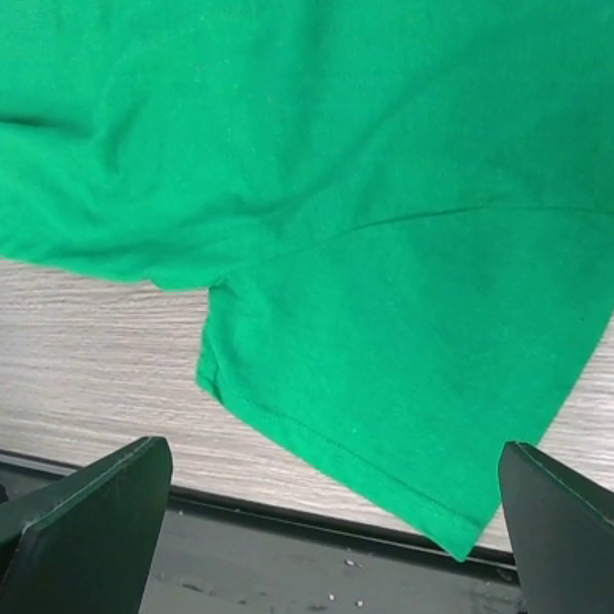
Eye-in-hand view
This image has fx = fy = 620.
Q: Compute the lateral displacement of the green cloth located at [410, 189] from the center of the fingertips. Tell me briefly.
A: Roughly 0.030 metres to the right for the green cloth.
